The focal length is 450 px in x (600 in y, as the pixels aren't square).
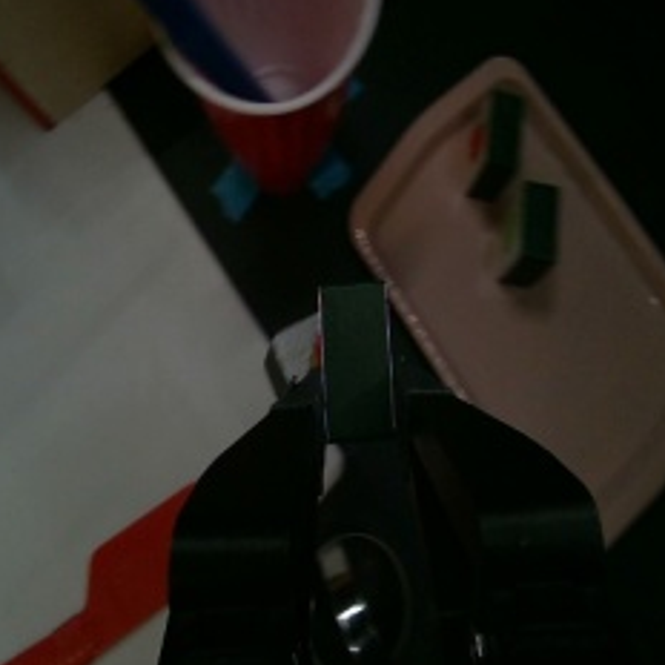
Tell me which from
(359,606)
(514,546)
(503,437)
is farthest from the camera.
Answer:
(359,606)

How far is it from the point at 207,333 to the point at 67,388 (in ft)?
0.284

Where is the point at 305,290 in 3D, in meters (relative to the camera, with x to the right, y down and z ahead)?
(-0.018, -0.020, 0.293)

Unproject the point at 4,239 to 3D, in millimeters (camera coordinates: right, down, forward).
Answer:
(-207, -44, 282)

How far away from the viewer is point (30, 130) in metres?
0.296

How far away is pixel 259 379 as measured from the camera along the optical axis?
0.280 m

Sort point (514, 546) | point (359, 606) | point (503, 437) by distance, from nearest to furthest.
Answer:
point (514, 546), point (503, 437), point (359, 606)

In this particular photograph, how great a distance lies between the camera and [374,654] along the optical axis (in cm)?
25.9

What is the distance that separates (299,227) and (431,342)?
4.09 inches

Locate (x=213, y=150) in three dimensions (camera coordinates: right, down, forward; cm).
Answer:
(-8.1, -9.3, 30.5)

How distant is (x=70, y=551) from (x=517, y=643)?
0.875 feet

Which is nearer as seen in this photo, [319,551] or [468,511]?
[468,511]

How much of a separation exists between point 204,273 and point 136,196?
61 mm

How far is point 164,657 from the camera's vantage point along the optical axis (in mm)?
66

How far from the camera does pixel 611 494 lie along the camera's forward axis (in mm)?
284

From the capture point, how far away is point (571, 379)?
0.297 metres

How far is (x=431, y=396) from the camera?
0.370ft

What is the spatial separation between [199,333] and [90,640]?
0.142 meters

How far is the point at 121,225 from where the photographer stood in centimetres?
29.0

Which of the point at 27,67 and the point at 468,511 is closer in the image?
the point at 468,511

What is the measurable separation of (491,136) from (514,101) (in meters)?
0.031

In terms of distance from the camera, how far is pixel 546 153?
1.067 feet

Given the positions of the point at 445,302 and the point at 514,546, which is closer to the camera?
the point at 514,546
